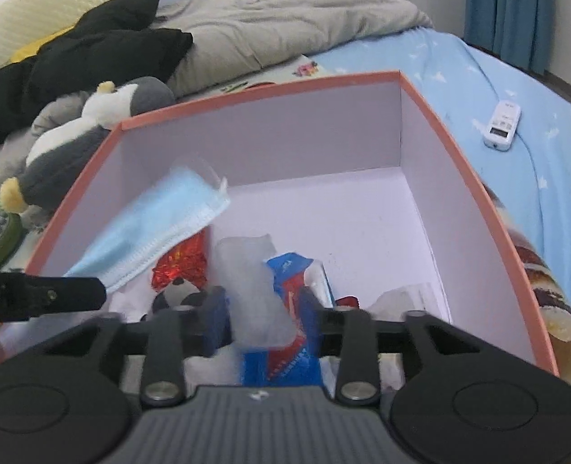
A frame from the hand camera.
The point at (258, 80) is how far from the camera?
23.3 inches.
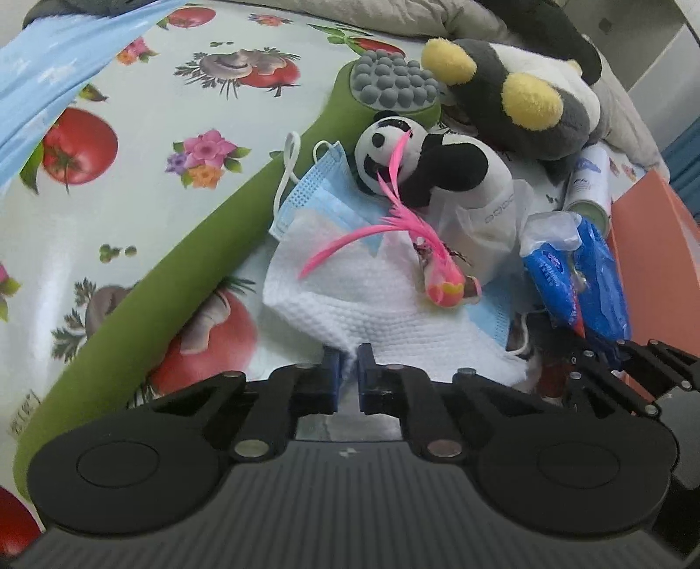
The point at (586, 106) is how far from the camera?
11.8 inches.
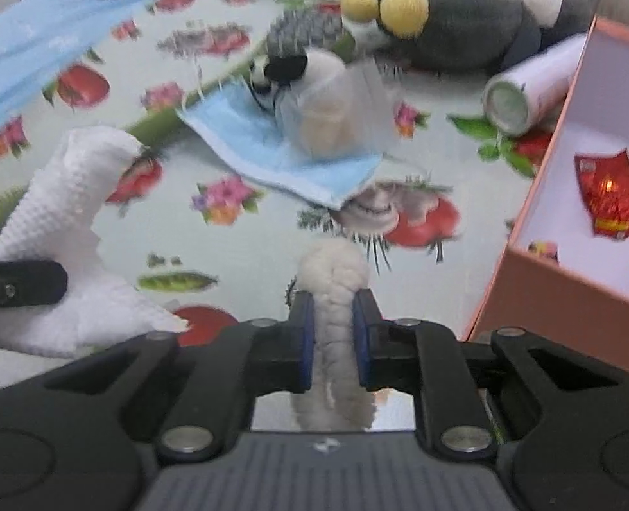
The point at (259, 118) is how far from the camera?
17.2 inches.
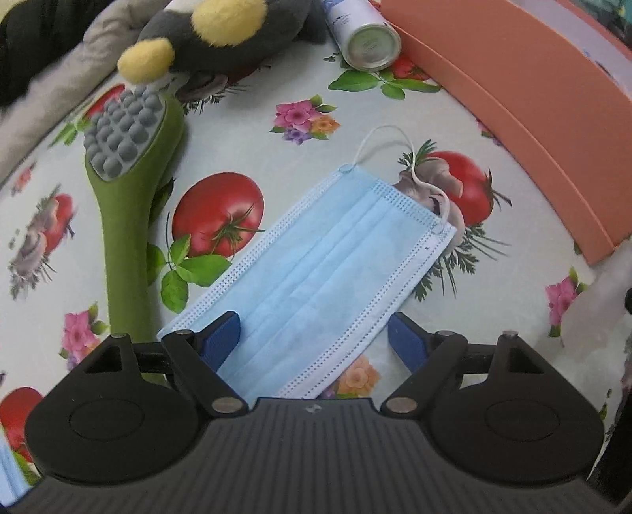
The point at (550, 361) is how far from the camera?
5.6 inches.
